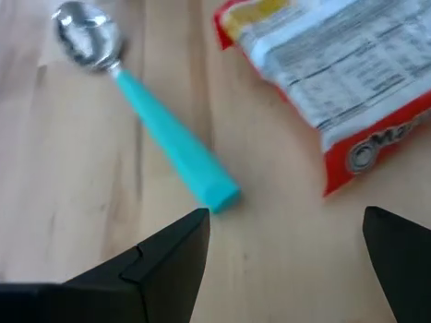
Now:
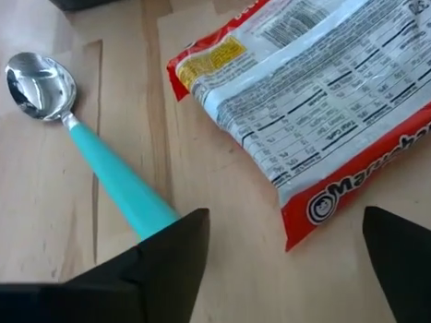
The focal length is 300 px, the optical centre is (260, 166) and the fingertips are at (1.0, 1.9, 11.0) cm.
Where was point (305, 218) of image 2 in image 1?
[344, 167]
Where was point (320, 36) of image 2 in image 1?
out of view
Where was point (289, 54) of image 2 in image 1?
[339, 5]
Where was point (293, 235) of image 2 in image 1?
[331, 183]
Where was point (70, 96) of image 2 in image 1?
[116, 45]
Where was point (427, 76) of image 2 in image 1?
out of view
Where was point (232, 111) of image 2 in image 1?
[279, 59]
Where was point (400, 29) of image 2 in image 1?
out of view
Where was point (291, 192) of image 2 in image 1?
[333, 139]
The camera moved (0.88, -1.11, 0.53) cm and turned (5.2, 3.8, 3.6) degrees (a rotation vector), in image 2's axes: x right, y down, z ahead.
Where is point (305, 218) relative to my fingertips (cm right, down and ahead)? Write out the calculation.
In image 1: (344, 167)
Lens distortion: small
With the camera's turn undone = (344, 167) rotated by (-5.2, -3.8, -3.6) degrees = (324, 189)
Parallax in y = 189 - 218 = -29 px
Pixels from centre = 189 - 166 = 23 px
Depth = (focal length * move down - pixels from centre * move ahead) / parallax = (300 * (-1.11) - 23 * 0.53) / (-29) = (-333 - 12.19) / (-29) = -345.19 / (-29) = 11.9 cm
Right of the camera = (x - centre x) * depth / focal length = (305 - 260) * 11.9 / 300 = 1.8 cm
Down from the camera = (y - centre y) * depth / focal length = (218 - 166) * 11.9 / 300 = 2.1 cm
Offset = (right, down, depth) - fingertips = (1.8, 2.1, 11.9) - (1.0, 1.9, 11.0) = (0.8, 0.2, 0.9) cm
Would closing now pinch that exact spot? maybe
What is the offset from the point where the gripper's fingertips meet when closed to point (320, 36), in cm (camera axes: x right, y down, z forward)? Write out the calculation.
In image 1: out of view, so can't triangulate
Depth ≈ 13.7 cm
Right of the camera = (x - centre x) * depth / focal length = (320 - 260) * 13.7 / 300 = 2.7 cm
Down from the camera = (y - centre y) * depth / focal length = (36 - 166) * 13.7 / 300 = -5.9 cm
Offset = (right, down, depth) - fingertips = (2.7, -5.9, 13.7) - (1.0, 1.9, 11.0) = (1.7, -7.8, 2.7) cm
Would closing now pinch that exact spot? no
